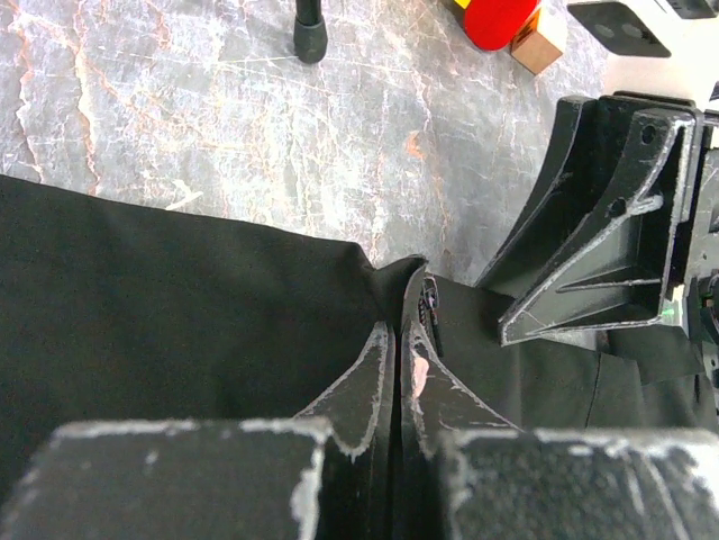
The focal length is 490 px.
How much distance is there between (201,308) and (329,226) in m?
0.079

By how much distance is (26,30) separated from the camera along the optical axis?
0.221 meters

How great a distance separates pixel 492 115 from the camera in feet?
1.126

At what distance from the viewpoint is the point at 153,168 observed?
22.7cm

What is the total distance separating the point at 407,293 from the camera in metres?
0.152

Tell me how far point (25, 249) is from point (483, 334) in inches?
7.87

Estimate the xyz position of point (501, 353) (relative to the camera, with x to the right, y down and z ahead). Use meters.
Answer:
(0.077, 0.045, 0.256)

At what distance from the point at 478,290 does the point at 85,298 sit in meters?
0.176

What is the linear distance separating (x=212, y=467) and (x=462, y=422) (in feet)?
0.165

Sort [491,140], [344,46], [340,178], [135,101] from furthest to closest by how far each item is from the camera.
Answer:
[491,140] > [344,46] > [340,178] > [135,101]

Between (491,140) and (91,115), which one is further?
(491,140)

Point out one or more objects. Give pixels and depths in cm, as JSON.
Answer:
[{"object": "jacket", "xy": [147, 303], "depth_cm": 20.3}]

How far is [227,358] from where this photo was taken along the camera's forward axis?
21.1 centimetres

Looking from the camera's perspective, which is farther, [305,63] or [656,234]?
[305,63]

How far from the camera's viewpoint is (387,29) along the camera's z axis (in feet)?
1.048

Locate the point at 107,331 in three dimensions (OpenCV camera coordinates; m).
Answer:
(-0.096, 0.023, 0.195)

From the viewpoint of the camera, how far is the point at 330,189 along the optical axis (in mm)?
265

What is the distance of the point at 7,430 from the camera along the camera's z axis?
17.5 cm
